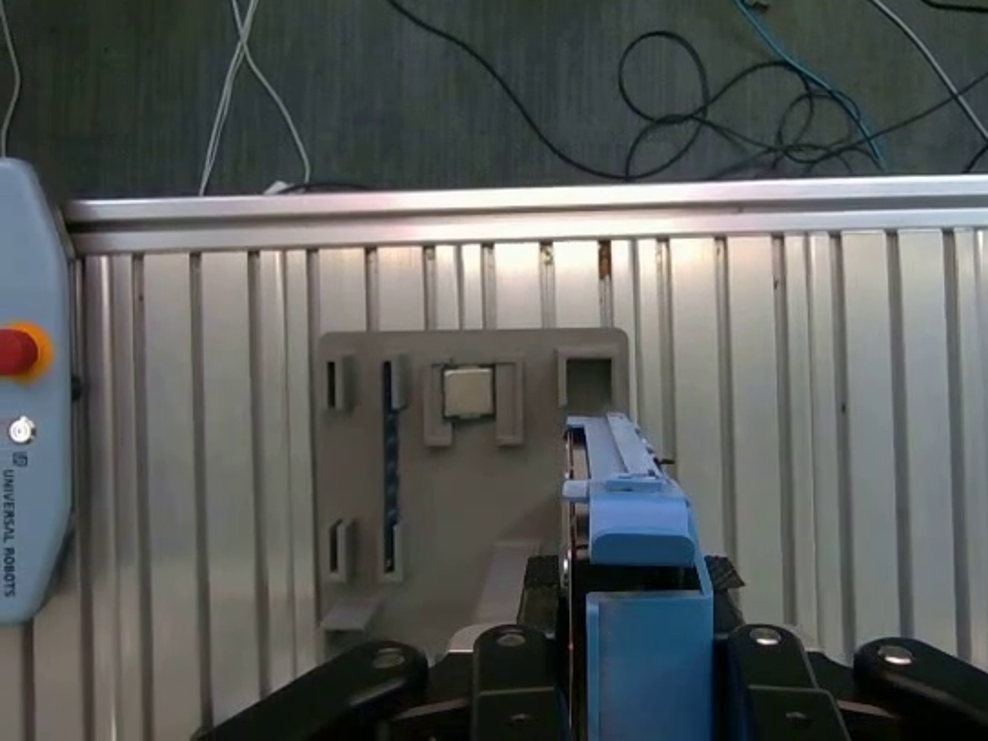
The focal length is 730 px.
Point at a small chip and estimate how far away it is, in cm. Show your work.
Pixel: (472, 394)
Endpoints: (468, 366), (468, 419)
Span in the image = 419 − 366 = 53 px
True span ≈ 3.5 cm
Distance from the camera = focal length × true span / span in the image = 730 × 3.5 / 53 = 48.2 cm
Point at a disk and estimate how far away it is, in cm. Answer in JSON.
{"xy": [615, 452], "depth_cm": 18.2}
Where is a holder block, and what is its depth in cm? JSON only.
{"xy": [364, 466], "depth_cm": 48.1}
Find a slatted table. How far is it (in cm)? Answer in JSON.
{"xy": [908, 466], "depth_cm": 49.6}
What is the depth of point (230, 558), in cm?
48.7
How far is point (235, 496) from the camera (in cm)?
48.8
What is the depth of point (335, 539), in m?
0.47
